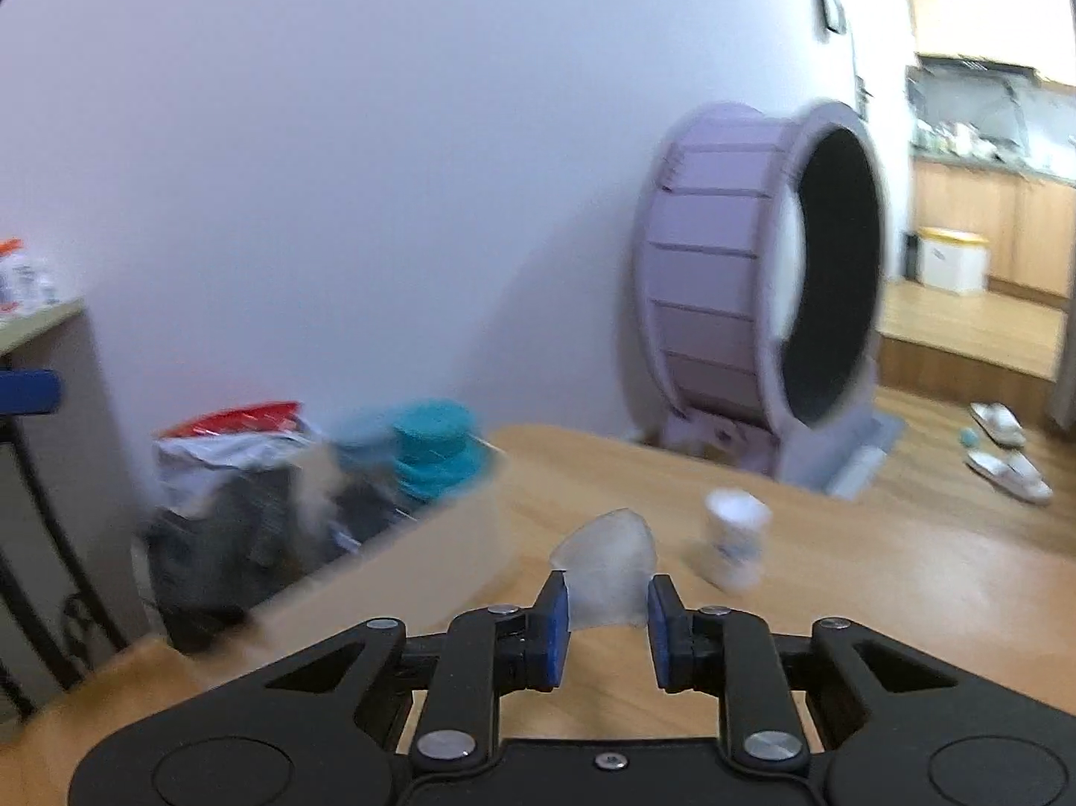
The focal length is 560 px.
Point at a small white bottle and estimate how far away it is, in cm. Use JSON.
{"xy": [734, 538], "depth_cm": 27.0}
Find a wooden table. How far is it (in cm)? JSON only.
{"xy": [931, 629], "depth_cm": 23.7}
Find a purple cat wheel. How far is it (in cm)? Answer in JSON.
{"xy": [760, 287], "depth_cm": 89.5}
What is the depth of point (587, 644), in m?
0.26
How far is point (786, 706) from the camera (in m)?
0.07
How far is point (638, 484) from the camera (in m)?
0.39
